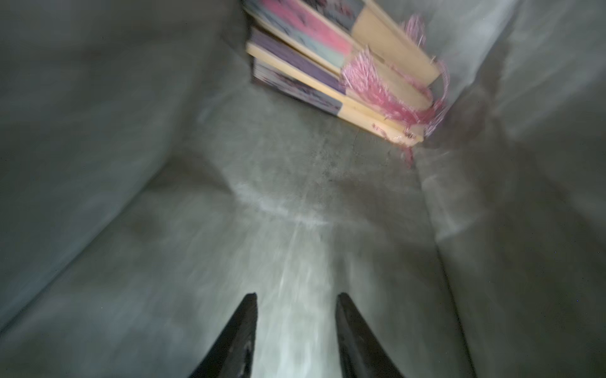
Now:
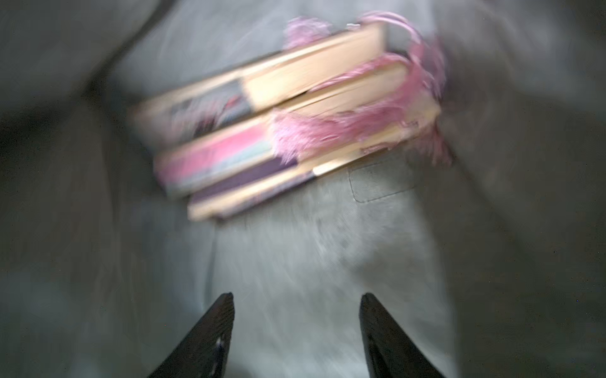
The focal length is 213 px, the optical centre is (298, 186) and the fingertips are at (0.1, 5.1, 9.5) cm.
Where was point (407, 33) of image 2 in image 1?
[443, 91]
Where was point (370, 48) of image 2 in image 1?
[426, 78]
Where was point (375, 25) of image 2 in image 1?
[437, 69]
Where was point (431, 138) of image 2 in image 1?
[406, 151]
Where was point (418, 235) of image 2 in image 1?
[377, 192]
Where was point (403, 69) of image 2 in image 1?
[429, 104]
